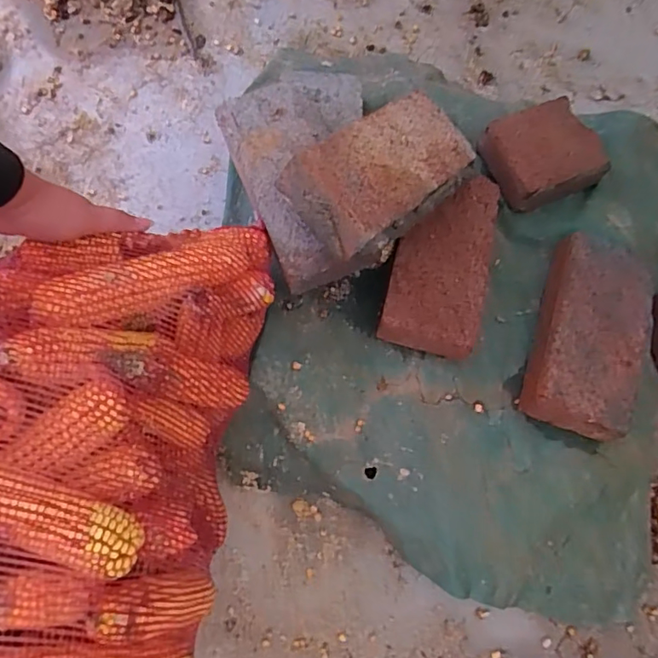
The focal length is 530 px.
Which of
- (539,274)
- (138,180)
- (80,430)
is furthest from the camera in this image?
(138,180)

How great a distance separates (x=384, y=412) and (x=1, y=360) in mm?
400

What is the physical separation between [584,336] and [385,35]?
0.589 metres

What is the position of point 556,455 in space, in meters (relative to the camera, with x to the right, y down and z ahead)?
(0.267, 0.149, 0.623)

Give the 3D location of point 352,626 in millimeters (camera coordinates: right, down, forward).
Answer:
(29, 372, 664)

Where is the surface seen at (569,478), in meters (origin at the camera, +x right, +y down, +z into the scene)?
(0.281, 0.174, 0.619)

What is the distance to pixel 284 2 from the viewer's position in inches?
34.37

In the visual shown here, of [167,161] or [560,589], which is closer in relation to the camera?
[560,589]

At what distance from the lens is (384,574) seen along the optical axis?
0.677m

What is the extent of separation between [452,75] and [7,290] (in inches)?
28.13

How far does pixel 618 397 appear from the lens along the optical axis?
1.945 ft

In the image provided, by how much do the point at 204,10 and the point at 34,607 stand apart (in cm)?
87.2

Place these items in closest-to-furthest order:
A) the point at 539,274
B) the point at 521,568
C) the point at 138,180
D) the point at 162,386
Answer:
the point at 162,386
the point at 521,568
the point at 539,274
the point at 138,180

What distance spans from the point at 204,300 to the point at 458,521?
37.4 centimetres

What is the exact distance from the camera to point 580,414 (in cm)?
58.5

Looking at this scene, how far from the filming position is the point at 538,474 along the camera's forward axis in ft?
2.025

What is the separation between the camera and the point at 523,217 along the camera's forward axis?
0.716 meters

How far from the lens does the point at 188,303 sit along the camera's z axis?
0.509m

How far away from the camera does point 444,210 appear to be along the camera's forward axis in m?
0.655

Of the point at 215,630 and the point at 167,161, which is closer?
the point at 215,630

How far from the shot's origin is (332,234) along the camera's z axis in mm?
513

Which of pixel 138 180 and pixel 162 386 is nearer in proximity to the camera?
pixel 162 386

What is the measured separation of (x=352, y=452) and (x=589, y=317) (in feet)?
1.051
